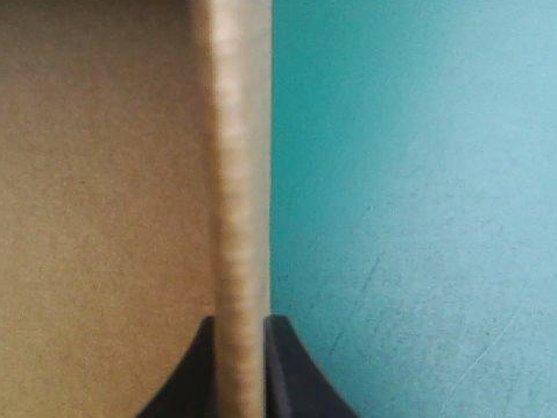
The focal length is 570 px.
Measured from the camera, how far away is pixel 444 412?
1.174 feet

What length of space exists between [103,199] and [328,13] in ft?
1.29

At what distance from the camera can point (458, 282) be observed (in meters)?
0.39

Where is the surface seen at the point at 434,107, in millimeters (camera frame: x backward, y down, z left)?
(-444, -76, -117)

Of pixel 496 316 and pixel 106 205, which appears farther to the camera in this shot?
pixel 496 316

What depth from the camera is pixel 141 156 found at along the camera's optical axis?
15.6 centimetres

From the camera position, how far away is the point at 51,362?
174mm

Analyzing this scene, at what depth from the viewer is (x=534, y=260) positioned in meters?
0.38

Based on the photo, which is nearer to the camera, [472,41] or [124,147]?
[124,147]

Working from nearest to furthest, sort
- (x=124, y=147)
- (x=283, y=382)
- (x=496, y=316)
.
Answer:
(x=283, y=382) < (x=124, y=147) < (x=496, y=316)

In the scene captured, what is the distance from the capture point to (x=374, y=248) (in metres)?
0.41

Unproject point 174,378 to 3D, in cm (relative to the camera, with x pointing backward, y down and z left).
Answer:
(-9.1, 2.7, 1.7)

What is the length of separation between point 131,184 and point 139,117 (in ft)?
0.06

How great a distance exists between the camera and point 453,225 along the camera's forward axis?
40.4cm

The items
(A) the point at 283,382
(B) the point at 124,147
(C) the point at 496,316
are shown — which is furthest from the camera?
(C) the point at 496,316

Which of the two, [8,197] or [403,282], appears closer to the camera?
[8,197]

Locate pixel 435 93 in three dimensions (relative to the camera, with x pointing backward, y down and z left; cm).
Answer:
(-44.9, -8.8, -11.9)

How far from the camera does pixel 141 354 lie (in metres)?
0.17

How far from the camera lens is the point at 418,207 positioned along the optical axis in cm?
41.4

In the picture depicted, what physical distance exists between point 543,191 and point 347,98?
0.516ft

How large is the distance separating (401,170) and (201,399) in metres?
0.36

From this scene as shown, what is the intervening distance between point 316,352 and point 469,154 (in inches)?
6.99

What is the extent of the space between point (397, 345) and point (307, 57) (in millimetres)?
249
